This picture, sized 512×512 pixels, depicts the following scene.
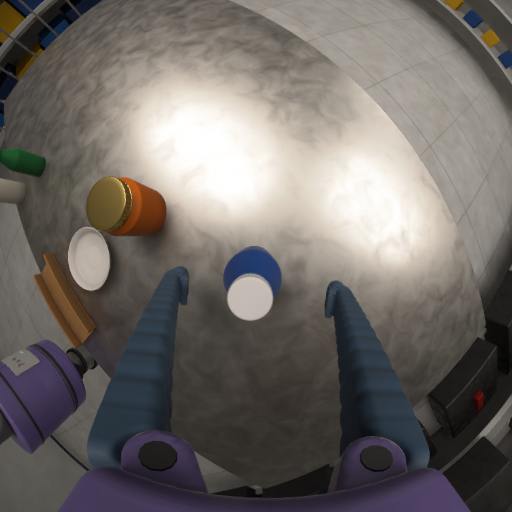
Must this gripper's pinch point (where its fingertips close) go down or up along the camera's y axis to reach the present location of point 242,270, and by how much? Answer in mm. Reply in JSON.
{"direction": "up", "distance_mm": 35}

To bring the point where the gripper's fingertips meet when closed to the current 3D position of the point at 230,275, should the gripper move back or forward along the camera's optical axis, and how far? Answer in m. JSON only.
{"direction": "back", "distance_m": 0.088}

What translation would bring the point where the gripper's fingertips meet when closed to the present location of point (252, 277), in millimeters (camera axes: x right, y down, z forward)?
(-5, -33, -142)

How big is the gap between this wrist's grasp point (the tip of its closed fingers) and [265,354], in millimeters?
168

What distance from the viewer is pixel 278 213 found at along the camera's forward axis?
1.214ft

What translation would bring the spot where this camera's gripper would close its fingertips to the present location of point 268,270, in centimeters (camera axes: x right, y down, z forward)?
(1.0, -3.4, -9.1)

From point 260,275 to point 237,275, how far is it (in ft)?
0.098

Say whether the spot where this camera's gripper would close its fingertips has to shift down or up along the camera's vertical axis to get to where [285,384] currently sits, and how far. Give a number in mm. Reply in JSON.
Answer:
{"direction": "down", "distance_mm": 217}

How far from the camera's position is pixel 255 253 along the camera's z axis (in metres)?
0.228

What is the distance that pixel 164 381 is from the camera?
0.235 feet

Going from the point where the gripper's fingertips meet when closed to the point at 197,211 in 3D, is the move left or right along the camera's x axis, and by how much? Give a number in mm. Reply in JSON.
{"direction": "left", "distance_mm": 105}

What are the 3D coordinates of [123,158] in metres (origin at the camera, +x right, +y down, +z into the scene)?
(-0.273, -0.201, 0.363)

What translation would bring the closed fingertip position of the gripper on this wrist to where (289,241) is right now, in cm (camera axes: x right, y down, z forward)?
(5.6, -7.3, 7.4)

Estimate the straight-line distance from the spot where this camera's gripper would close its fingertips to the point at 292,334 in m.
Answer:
0.147

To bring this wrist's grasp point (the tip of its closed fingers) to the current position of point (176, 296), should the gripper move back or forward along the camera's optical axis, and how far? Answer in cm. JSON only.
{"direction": "back", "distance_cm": 11.1}

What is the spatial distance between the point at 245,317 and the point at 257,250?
3.70 inches

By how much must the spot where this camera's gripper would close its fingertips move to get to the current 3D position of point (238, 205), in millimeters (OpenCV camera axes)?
(-32, -135, 70)

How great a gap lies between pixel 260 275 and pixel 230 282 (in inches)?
1.70

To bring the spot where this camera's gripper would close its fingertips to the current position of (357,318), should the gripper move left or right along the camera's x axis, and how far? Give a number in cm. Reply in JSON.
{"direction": "right", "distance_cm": 7.9}

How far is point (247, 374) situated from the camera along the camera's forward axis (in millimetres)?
394
